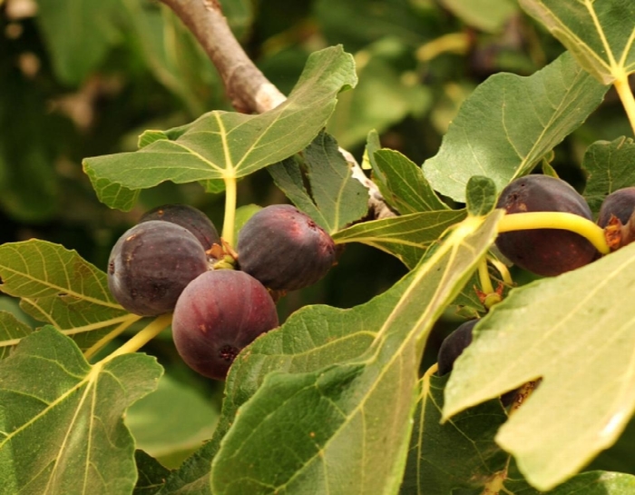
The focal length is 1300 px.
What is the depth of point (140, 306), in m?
0.569
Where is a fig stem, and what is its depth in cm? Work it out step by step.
Location: (556, 223)
Opposite edges: (503, 217), (603, 233)
Span in the image = √((603 − 503)² + (233 − 217)²) = 101 px
True span ≈ 4.1 cm
Depth = focal length × true span / span in the image = 1300 × 4.1 / 101 = 52.8 cm
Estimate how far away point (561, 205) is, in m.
0.539
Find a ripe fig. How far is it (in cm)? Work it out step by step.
Location: (220, 320)
Opposite edges: (184, 361), (255, 279)
Span in the image = √((255 − 184)² + (361 − 279)²) = 108 px
True span ≈ 4.5 cm
Depth = focal length × true span / span in the image = 1300 × 4.5 / 108 = 54.2 cm
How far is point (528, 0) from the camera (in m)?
0.557
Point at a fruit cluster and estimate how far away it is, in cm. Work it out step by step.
Location: (211, 284)
Opposite edges: (112, 292), (333, 259)
Span in the image = √((333 − 112)² + (292 − 259)²) = 223 px
True span ≈ 9.7 cm
Depth = focal length × true span / span in the image = 1300 × 9.7 / 223 = 56.5 cm
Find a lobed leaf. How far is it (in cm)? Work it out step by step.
Location: (338, 391)
Opposite edges: (243, 492), (499, 212)
Span in the image = √((499 − 243)² + (492 − 212)²) = 379 px
True span ≈ 13.6 cm
Depth = focal length × true span / span in the image = 1300 × 13.6 / 379 = 46.6 cm
